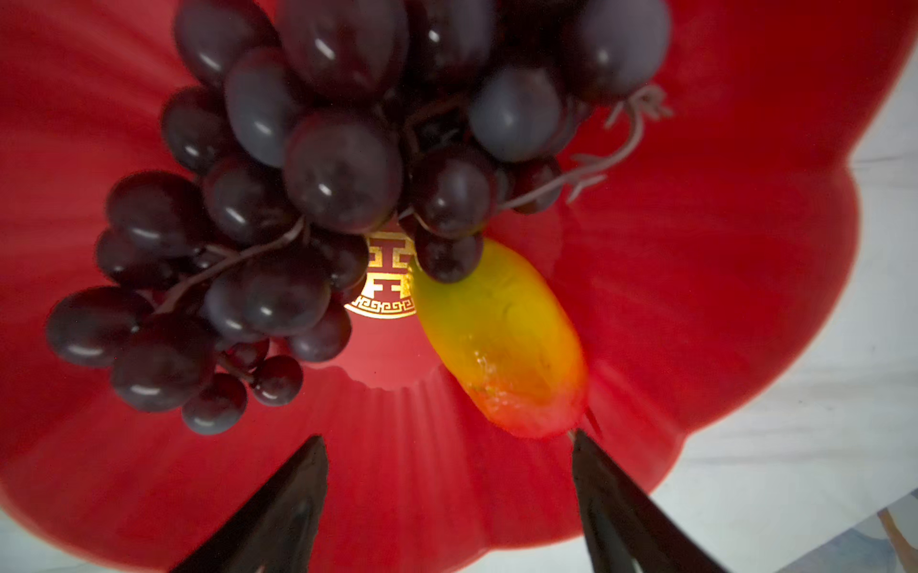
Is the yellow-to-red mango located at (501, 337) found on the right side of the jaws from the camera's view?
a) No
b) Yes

b)

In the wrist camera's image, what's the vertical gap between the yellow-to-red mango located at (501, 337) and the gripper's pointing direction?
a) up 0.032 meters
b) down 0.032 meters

a)

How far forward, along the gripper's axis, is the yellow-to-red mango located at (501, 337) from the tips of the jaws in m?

0.011 meters

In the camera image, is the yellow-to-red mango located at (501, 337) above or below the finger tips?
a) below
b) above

b)

